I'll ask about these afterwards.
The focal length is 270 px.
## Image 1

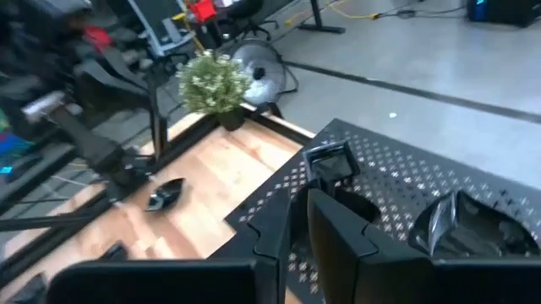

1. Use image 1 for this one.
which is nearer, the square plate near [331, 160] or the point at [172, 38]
square plate near [331, 160]
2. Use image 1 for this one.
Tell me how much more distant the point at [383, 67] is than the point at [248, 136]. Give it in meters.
1.57
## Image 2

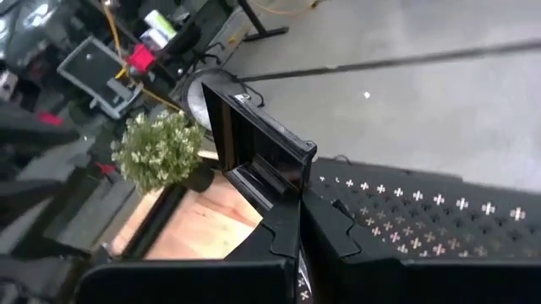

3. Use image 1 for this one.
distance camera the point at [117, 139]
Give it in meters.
2.95
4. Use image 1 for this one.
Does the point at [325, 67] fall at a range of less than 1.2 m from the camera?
No
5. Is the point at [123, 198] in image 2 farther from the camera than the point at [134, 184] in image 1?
Yes
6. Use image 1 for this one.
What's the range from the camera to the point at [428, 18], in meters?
2.63
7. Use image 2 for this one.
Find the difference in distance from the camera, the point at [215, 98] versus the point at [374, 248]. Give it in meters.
0.06
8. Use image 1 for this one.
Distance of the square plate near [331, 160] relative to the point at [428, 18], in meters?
2.97
